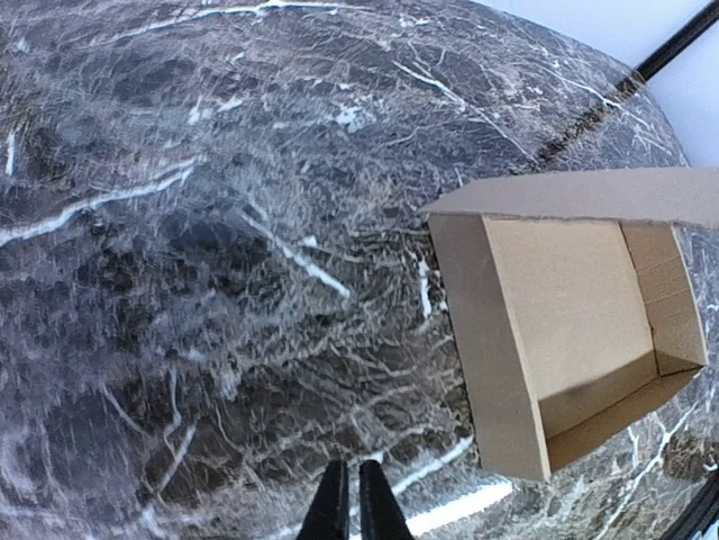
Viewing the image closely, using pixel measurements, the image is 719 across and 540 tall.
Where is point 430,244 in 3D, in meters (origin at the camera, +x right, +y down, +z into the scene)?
(0.057, -0.019, 0.269)

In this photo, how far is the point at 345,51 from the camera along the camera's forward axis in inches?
12.22

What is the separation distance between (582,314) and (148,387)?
1.095 ft

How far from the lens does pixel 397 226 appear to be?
265mm

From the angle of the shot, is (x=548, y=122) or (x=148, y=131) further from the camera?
(x=548, y=122)

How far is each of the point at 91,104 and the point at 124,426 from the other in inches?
9.02

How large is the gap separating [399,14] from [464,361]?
1.184ft

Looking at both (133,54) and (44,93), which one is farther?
(133,54)

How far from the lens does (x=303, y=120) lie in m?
0.272

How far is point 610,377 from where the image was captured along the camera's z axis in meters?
0.284

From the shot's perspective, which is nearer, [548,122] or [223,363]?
[223,363]

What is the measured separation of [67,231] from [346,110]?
221mm

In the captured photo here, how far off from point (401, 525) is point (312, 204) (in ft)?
0.704

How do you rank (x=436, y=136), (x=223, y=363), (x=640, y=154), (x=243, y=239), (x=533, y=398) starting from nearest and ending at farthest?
(x=533, y=398), (x=223, y=363), (x=243, y=239), (x=436, y=136), (x=640, y=154)

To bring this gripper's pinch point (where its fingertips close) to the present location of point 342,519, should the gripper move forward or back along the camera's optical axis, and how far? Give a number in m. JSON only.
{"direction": "back", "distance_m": 0.024}

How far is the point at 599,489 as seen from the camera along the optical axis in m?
0.246

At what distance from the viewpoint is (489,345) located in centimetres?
21.6

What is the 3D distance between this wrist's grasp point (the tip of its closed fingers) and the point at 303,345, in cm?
13.3

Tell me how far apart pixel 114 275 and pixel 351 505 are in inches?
7.68

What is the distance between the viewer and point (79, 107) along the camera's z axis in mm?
223

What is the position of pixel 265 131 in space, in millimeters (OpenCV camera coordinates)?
(-60, -100, 260)

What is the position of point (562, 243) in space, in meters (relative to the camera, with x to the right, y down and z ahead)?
(0.192, -0.025, 0.312)

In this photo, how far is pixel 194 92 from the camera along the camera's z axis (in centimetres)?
25.4

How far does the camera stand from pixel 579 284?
30.3 cm

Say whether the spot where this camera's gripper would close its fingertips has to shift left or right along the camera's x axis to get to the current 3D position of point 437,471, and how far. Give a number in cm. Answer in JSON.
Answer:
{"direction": "right", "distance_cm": 5.3}

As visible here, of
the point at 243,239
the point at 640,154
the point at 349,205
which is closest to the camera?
the point at 243,239

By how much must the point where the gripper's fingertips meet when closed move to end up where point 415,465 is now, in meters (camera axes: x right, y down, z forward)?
(0.038, 0.065, 0.123)
